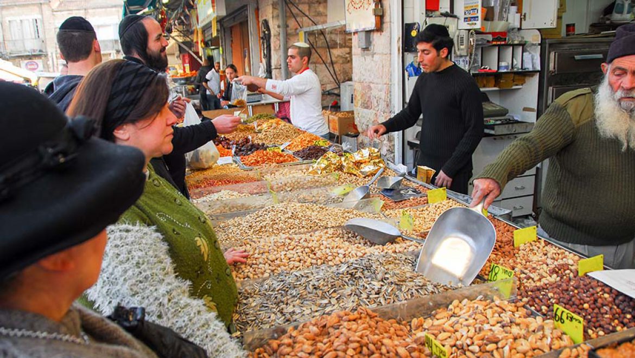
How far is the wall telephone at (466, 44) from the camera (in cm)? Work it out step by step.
Edge pixels: (464, 29), (464, 56)
True size across the line of sight ≈ 27.7 cm
Size in the image = 56 - 29 = 27 px
Focal length ≈ 470 px
Distance = focal length * true size / size in the image = 470 * 27.7 / 27 = 482.2 cm
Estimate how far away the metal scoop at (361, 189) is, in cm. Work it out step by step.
Edge pixels: (342, 202), (384, 170)
True size across the line of sight ≈ 34.8 cm
Size in the image = sqrt((384 - 342)^2 + (202 - 170)^2) = 53 px
Distance = focal length * true size / size in the image = 470 * 34.8 / 53 = 308.6 cm
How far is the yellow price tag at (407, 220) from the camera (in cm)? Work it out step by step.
Edge pixels: (406, 210), (406, 230)
True size across the line of sight ≈ 10.7 cm
Size in the image = 230 - 210 = 20 px
Distance = focal length * true size / size in the image = 470 * 10.7 / 20 = 251.4 cm
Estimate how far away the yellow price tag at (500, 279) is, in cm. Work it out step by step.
Edge pixels: (504, 267), (504, 298)
True size across the line of sight ≈ 12.3 cm
Size in the image = 298 - 267 = 31 px
Distance = focal length * true size / size in the image = 470 * 12.3 / 31 = 186.5 cm
